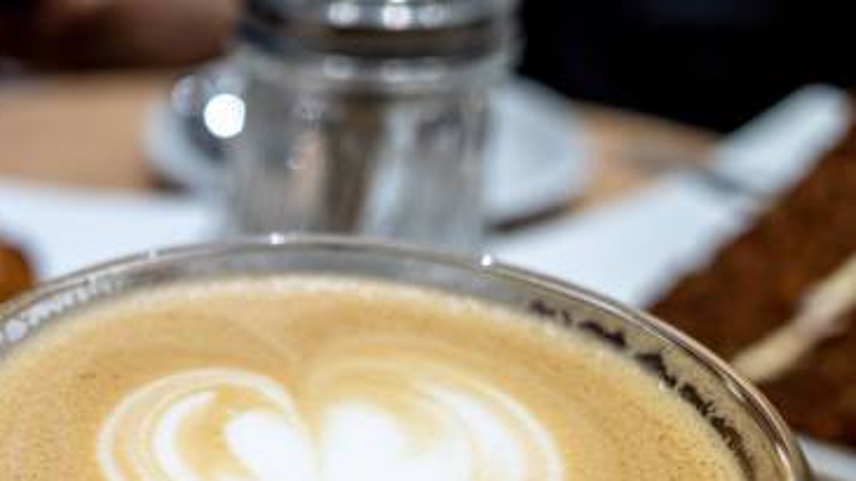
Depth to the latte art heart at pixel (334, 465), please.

0.25 metres

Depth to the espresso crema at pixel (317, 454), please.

0.25 metres

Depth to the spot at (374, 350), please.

0.27 metres

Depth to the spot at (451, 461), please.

0.24 metres

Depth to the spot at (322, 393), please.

0.26 metres

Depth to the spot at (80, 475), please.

0.24 metres

